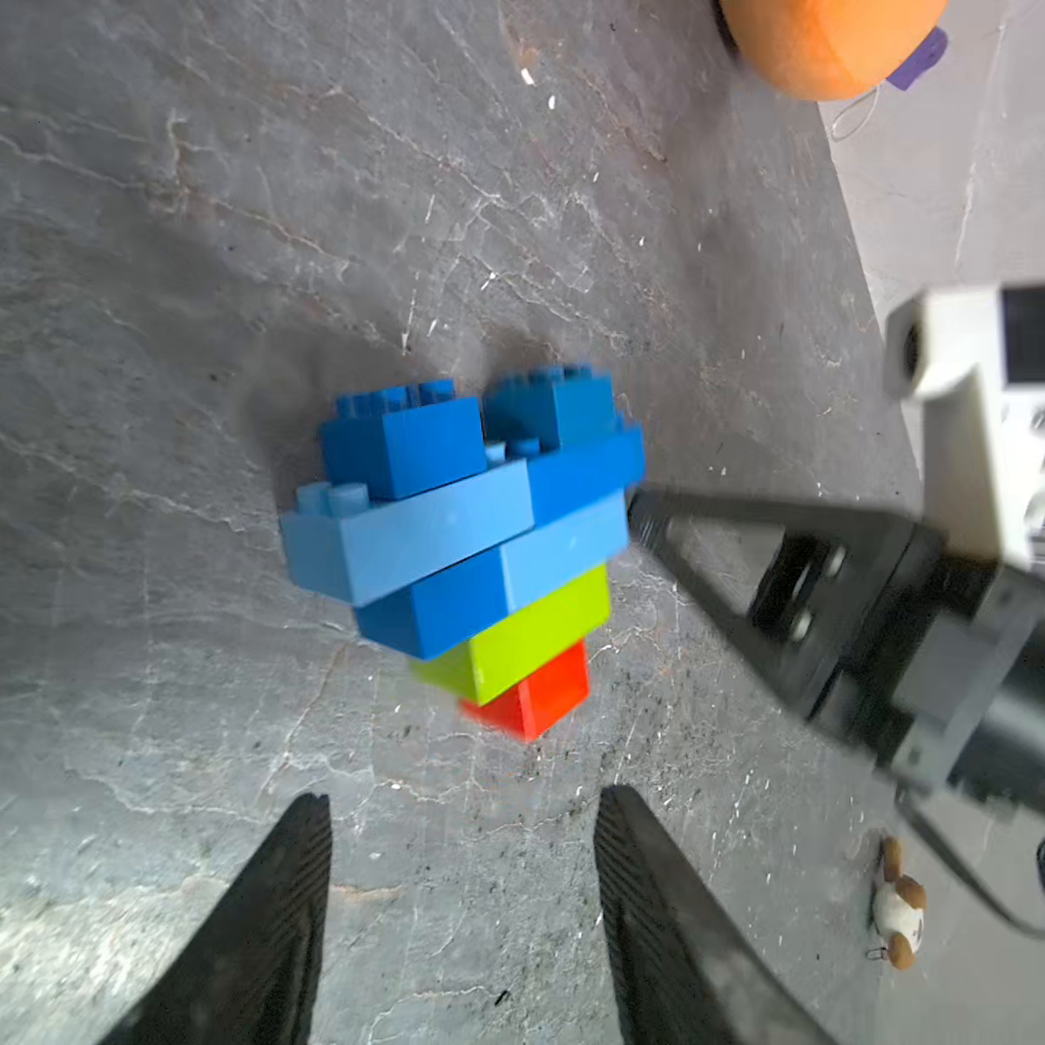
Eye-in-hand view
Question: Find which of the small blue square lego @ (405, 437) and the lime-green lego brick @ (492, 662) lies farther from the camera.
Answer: The lime-green lego brick.

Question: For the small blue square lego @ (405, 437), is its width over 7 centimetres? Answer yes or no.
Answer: No.

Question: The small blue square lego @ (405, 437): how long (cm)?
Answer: 4.2 centimetres.

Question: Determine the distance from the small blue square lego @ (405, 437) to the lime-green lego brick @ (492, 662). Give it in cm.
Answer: 6.7 centimetres.

